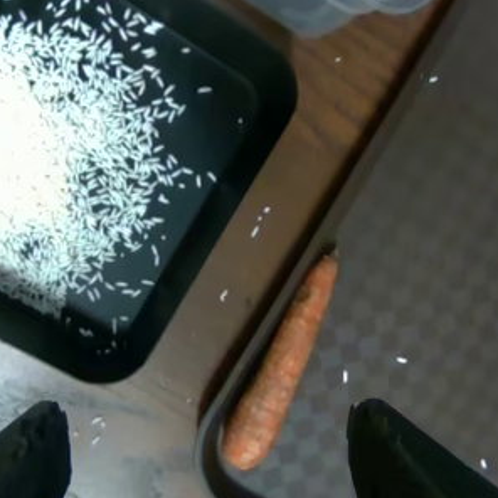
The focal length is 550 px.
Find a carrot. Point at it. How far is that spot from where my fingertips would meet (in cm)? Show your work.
Where the fingertips would meet: at (198, 429), depth ≈ 9.5 cm
Carrot: at (258, 418), depth ≈ 29.4 cm
Forward = object depth − fingertip depth = 29.4 − 9.5 = 19.9 cm
Right of the fingertips ≈ 3.0 cm
Down from the fingertips ≈ 6.4 cm
Distance = √(forward² + right² + down²) = √(19.9² + 3.0² + 6.4²) = 21.1 cm
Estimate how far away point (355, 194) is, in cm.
31.4
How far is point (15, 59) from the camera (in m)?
0.281
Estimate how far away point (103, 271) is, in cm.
29.8
